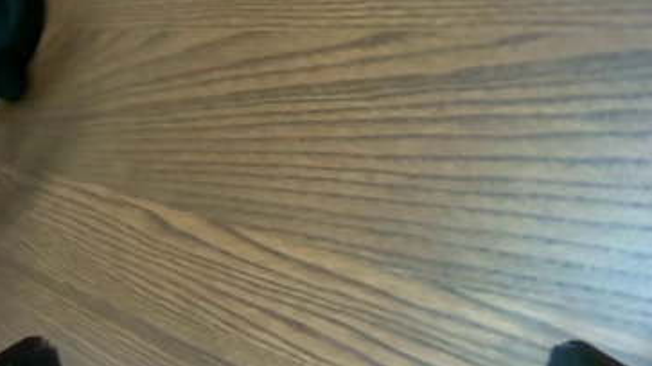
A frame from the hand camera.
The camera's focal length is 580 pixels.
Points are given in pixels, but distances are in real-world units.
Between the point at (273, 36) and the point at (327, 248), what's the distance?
0.135m
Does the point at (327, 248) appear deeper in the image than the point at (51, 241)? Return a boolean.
False
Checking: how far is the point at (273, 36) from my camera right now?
0.349m
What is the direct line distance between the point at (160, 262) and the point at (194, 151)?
0.073m
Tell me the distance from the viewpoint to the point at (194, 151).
0.367m
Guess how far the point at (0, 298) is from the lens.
0.452m
